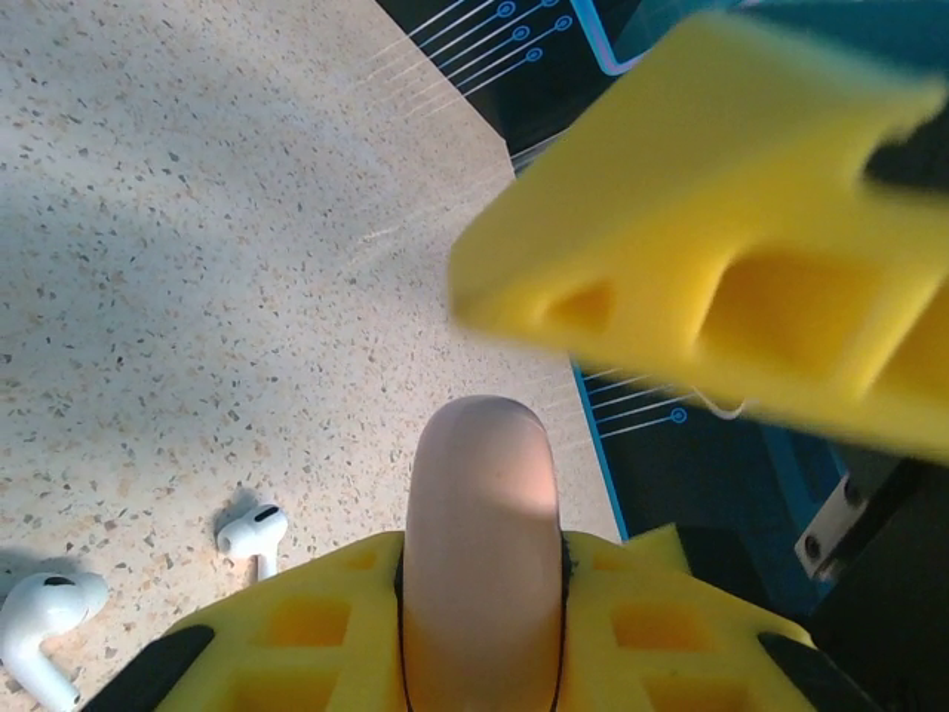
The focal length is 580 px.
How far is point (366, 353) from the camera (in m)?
0.303
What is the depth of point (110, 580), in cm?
15.7
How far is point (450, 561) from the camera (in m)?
0.067
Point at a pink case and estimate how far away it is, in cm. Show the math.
Location: (482, 549)
Opposite edges: (404, 554), (562, 554)
Size in pixels = 562 − 404 = 158 px
True size ≈ 2.0 cm
Distance = focal length × true size / size in pixels = 580 × 2.0 / 158 = 7.3 cm
